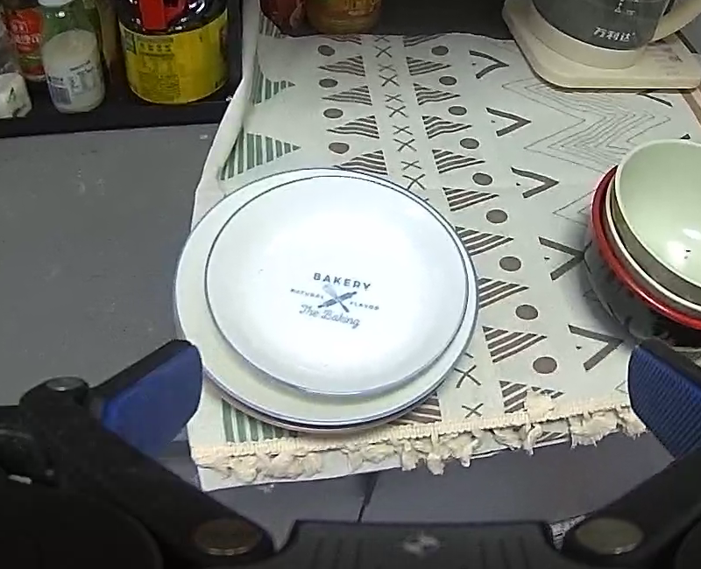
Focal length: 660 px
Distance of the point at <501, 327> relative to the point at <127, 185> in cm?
32.7cm.
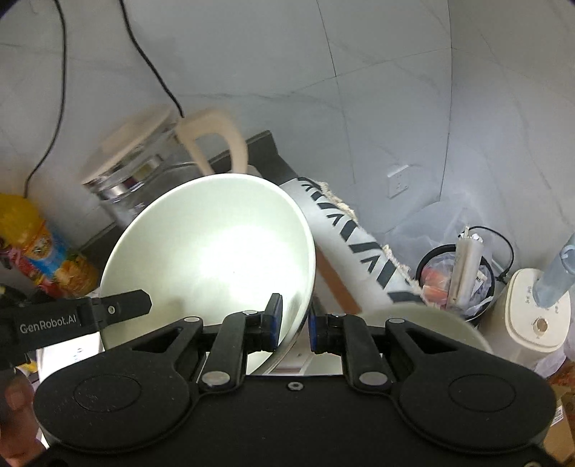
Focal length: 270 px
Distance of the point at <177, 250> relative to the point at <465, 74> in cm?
77.1cm.
